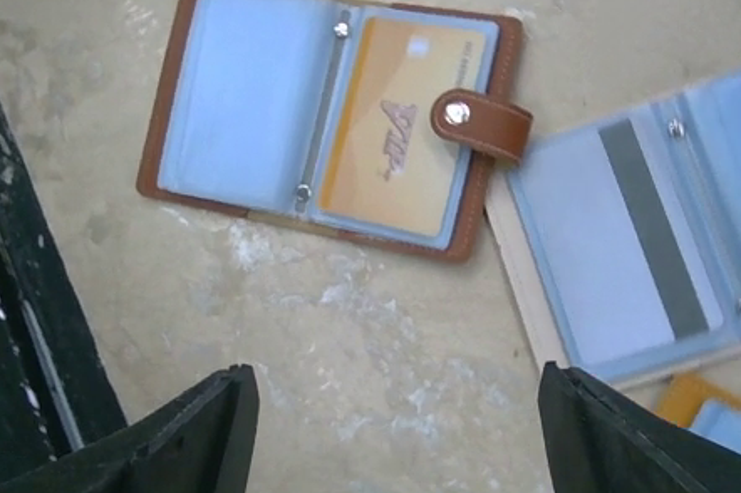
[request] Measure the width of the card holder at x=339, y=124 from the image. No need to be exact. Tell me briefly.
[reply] Approximately 4 inches.
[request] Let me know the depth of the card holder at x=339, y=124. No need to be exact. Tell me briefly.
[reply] Roughly 12 inches from the viewpoint.
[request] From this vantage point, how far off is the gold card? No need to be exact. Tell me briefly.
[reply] Looks like 12 inches.
